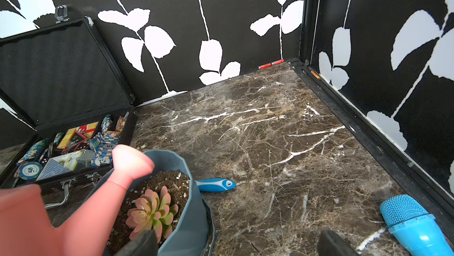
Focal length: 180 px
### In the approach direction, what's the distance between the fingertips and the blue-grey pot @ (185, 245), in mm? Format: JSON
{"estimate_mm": 63}

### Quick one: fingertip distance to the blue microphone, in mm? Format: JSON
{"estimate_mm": 243}

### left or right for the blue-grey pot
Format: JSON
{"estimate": "left"}

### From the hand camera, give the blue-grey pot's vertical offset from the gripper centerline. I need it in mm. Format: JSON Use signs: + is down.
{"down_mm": 102}

